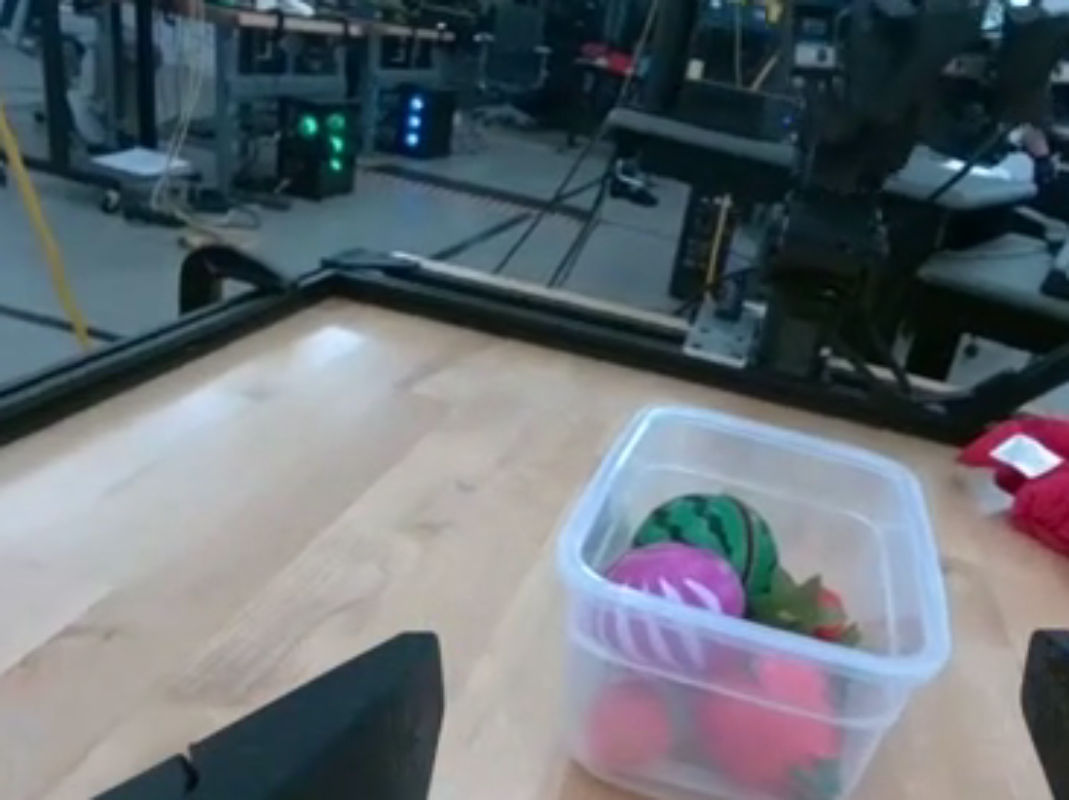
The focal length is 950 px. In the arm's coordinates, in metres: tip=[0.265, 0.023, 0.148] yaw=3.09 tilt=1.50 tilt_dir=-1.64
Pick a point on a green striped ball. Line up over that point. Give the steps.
Green striped ball: pixel (702, 521)
Where the gripper would land: below the picture
Offset right in the picture ≈ 0.027 m
Offset up in the picture ≈ 0.252 m
Picture right, in the arm's axes = (cos(yaw), sin(yaw)) = (cos(3.09), sin(3.09)) = (-0.999, 0.052)
Picture up, in the arm's axes = (-sin(yaw), cos(yaw)) = (-0.052, -0.999)
Move = offset right × picture right + offset up × picture up = 0.027 × (-0.999, 0.052) + 0.252 × (-0.052, -0.999) = (-0.040, -0.250) m
New position = tip + move = (0.265, 0.023) + (-0.040, -0.250) = (0.225, -0.227) m
Distance to move = √((-0.040)² + (-0.250)²) = 0.253 m
Lined up before moving (within 0.02 m)? 0.253 ≥ 0.02, so no
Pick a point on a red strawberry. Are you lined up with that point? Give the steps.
Red strawberry: pixel (626, 725)
Where the gripper would land: below the picture
Offset right in the picture ≈ 0.005 m
Offset up in the picture ≈ 0.155 m
Picture right, in the arm's axes = (cos(yaw), sin(yaw)) = (cos(3.09), sin(3.09)) = (-0.999, 0.052)
Picture up, in the arm's axes = (-sin(yaw), cos(yaw)) = (-0.052, -0.999)
Move = offset right × picture right + offset up × picture up = 0.005 × (-0.999, 0.052) + 0.155 × (-0.052, -0.999) = (-0.013, -0.155) m
New position = tip + move = (0.265, 0.023) + (-0.013, -0.155) = (0.252, -0.132) m
Distance to move = √((-0.013)² + (-0.155)²) = 0.156 m
Lined up (within 0.02 m)? 0.156 ≥ 0.02, so no
